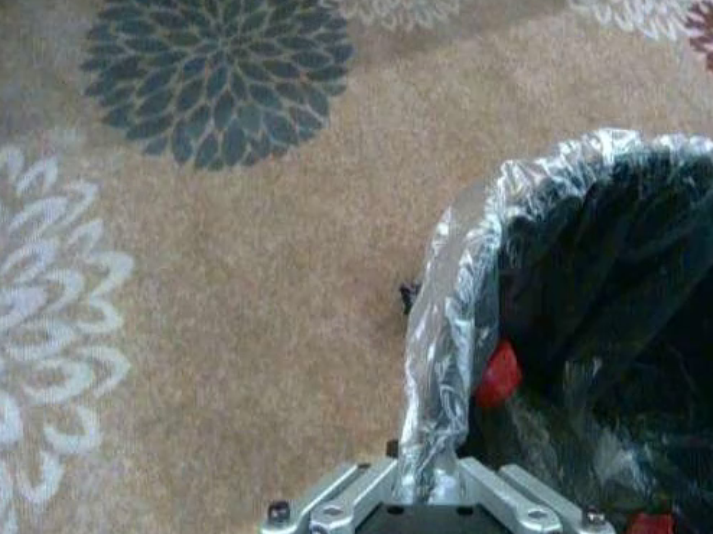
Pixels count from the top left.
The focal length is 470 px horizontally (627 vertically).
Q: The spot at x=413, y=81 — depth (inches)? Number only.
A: 28.1
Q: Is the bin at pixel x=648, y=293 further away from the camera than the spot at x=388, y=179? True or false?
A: False.
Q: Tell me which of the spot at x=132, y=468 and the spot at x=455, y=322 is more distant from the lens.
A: spot at x=132, y=468
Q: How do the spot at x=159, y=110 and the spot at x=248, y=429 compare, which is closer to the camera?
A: spot at x=248, y=429
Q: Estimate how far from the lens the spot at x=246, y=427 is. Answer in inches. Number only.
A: 18.9
